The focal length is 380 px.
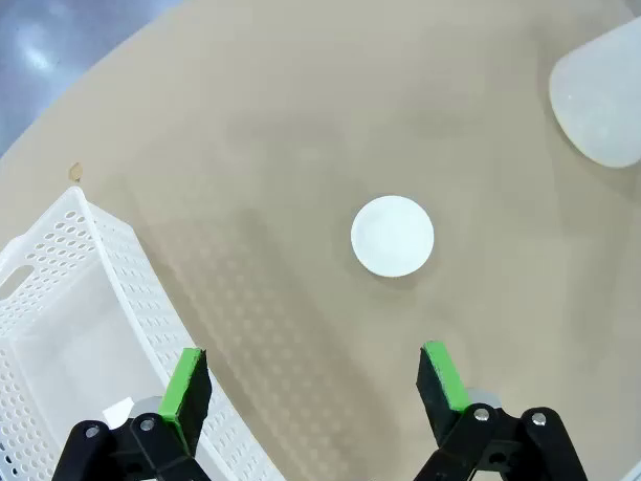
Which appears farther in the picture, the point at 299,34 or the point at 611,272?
the point at 299,34

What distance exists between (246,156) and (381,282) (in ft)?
0.435

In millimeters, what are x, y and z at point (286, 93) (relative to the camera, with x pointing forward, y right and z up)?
(277, -26, 113)

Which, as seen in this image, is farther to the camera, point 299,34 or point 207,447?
point 299,34

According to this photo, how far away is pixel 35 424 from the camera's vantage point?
244 mm

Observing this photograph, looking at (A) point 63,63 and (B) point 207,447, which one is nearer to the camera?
(B) point 207,447

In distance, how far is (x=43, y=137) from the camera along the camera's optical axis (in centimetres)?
29.8

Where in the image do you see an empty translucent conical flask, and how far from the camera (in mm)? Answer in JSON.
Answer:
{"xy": [606, 96], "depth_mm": 193}

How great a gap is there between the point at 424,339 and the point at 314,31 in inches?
10.03

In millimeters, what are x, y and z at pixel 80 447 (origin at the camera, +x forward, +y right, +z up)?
(79, -67, -58)

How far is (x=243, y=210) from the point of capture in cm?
26.5

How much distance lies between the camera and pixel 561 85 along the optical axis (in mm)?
235

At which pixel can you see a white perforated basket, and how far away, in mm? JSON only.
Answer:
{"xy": [66, 304], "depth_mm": 268}

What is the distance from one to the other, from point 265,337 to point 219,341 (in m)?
0.034

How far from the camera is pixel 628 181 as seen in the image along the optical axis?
242mm

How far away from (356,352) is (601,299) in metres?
0.195

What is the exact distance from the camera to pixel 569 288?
0.236m

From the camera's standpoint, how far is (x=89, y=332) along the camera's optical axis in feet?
0.862

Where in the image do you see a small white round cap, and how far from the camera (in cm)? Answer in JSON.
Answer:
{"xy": [392, 235], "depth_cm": 24.7}

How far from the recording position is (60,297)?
0.269 m
